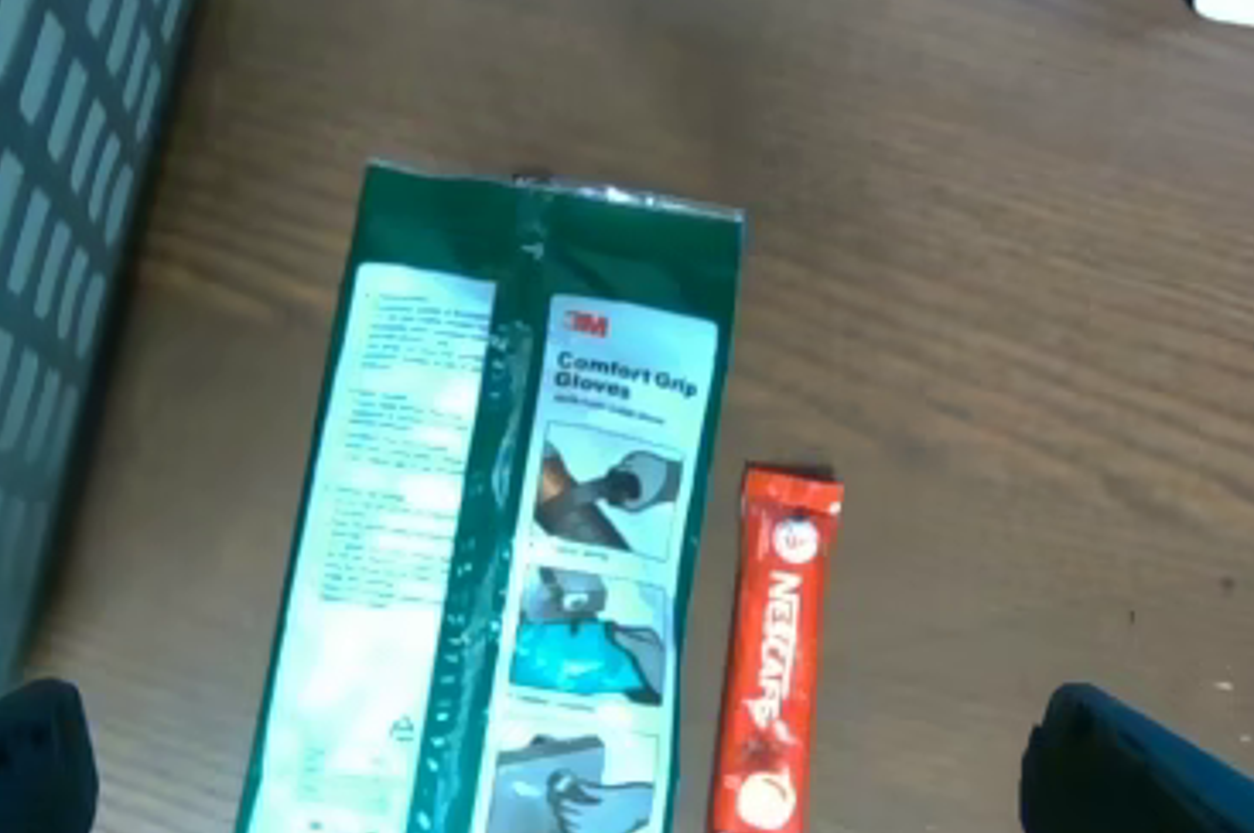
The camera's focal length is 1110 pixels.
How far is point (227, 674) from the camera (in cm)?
36.1
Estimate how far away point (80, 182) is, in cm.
30.2
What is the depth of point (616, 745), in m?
0.349
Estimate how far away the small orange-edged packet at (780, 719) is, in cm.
36.2
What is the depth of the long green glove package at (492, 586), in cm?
36.8
